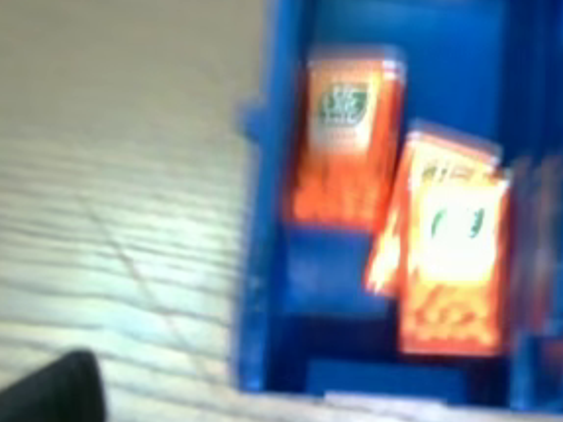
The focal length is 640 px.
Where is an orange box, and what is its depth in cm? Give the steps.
Position in the image: (452, 316)
Opposite edges: (451, 353), (456, 181)
Size in pixels = √((456 - 451)² + (353 - 181)²) = 172 px
Real size ≈ 6.4 cm
Distance from the camera = focal length × real size / size in pixels = 640 × 6.4 / 172 = 23.8 cm
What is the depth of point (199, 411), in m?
0.251
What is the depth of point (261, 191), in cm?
18.3
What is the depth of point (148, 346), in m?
0.253
